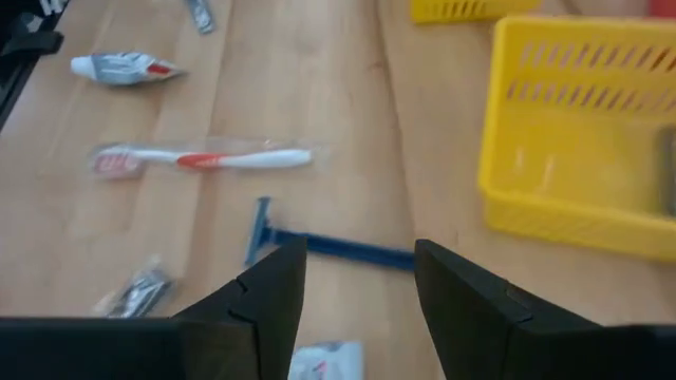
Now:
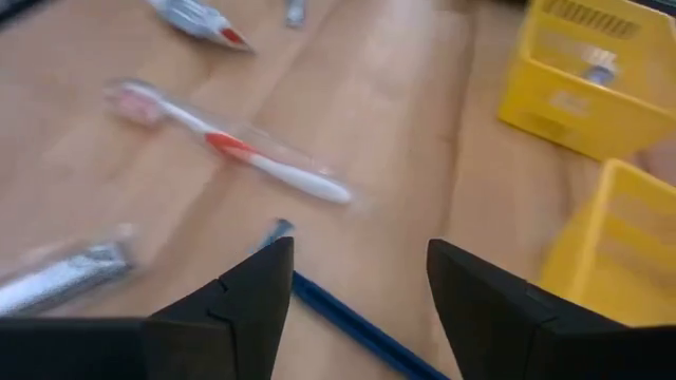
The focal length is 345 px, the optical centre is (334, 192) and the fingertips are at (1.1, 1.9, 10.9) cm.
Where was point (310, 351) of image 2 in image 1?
[324, 286]
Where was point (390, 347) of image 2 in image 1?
[385, 254]
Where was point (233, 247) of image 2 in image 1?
[238, 235]
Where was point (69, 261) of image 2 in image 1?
[126, 298]
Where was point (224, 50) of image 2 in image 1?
[160, 83]
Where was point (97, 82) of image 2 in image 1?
[77, 161]
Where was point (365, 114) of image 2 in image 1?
[298, 78]
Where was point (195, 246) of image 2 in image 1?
[210, 247]
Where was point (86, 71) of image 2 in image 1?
[64, 156]
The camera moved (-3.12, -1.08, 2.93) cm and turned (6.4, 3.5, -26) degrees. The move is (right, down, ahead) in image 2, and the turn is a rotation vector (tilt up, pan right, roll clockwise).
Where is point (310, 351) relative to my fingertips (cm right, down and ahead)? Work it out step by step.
Match in image 1: (324, 286)
Lens distortion: small
Without the rotation = (324, 286) rotated by (-6.4, -3.5, 26) degrees = (252, 309)
Disparity in x = 252 - 310 = -58 px
Pixels from centre = 252 - 334 = -82 px
Depth = (focal length * move right - pixels from centre * move ahead) / disparity = (345 * (-3.12) - (-82) * 2.93) / (-58) = (-1076.4 - (-240.26)) / (-58) = -836.14 / (-58) = 14.4 cm
Right of the camera = (x - centre x) * depth / focal length = (310 - 334) * 14.4 / 345 = -1.0 cm
Down from the camera = (y - centre y) * depth / focal length = (351 - 192) * 14.4 / 345 = 6.6 cm
Offset = (right, down, depth) - fingertips = (-1.0, 6.6, 14.4) - (1.1, 1.9, 10.9) = (-2.1, 4.7, 3.5) cm
Is that point where the fingertips would close? no
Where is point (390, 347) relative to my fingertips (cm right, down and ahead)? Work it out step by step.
Match in image 1: (385, 254)
Lens distortion: small
Without the rotation = (385, 254) rotated by (-6.4, -3.5, 26) degrees = (324, 305)
Disparity in x = 324 - 390 = -66 px
Pixels from centre = 324 - 334 = -10 px
Depth = (focal length * move right - pixels from centre * move ahead) / disparity = (345 * (-3.12) - (-10) * 2.93) / (-66) = (-1076.4 - (-29.3)) / (-66) = -1047.1 / (-66) = 15.9 cm
Right of the camera = (x - centre x) * depth / focal length = (390 - 334) * 15.9 / 345 = 2.6 cm
Down from the camera = (y - centre y) * depth / focal length = (347 - 192) * 15.9 / 345 = 7.1 cm
Offset = (right, down, depth) - fingertips = (2.6, 7.1, 15.9) - (1.1, 1.9, 10.9) = (1.5, 5.2, 5.0) cm
Is that point where the fingertips would close? no
